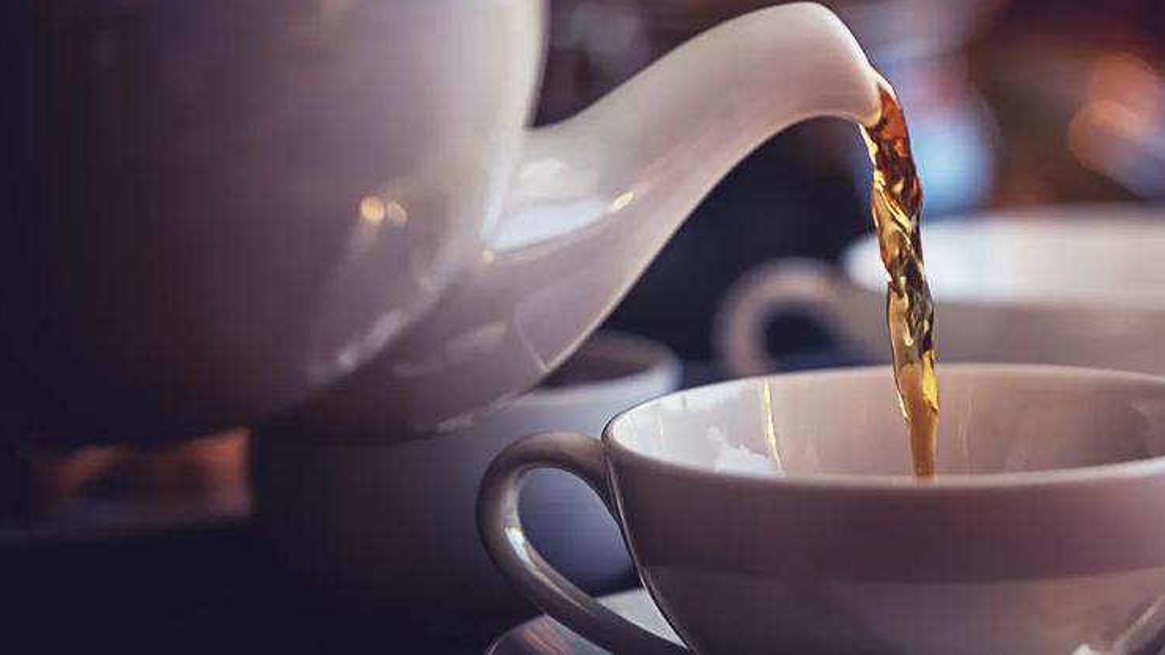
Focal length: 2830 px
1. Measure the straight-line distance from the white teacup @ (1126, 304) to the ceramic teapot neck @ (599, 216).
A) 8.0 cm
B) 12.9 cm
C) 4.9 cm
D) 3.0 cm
B)
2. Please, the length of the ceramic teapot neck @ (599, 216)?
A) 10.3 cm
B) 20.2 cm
A)
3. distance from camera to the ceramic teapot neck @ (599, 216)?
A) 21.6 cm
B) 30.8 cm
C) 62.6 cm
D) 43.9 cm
D)
